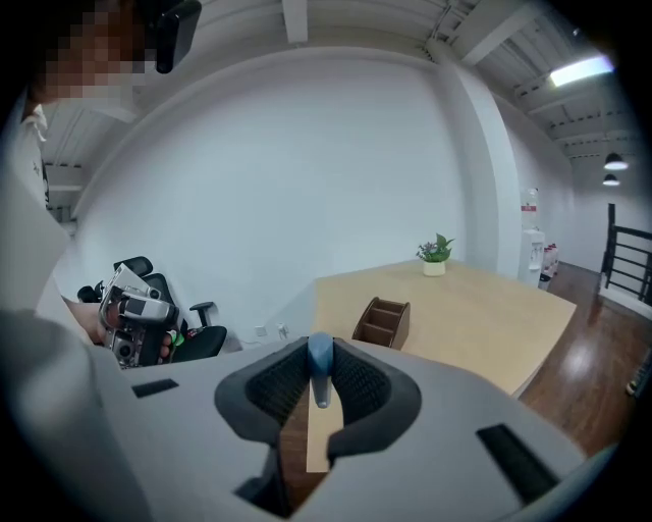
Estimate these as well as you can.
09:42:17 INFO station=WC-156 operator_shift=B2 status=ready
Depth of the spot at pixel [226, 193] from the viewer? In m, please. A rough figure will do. 0.91 m
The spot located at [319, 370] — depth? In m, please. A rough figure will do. 0.09 m
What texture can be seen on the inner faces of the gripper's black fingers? A fine grid of small bumps or holes
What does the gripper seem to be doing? Holding a blue-grey object above a table
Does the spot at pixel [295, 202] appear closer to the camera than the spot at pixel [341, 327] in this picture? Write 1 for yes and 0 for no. 0
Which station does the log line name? The log line names station WC-156.
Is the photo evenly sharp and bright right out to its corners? No, the corners are black and the edges are blurred, while the middle is fairly clear.
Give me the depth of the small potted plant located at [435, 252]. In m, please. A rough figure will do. 0.70 m
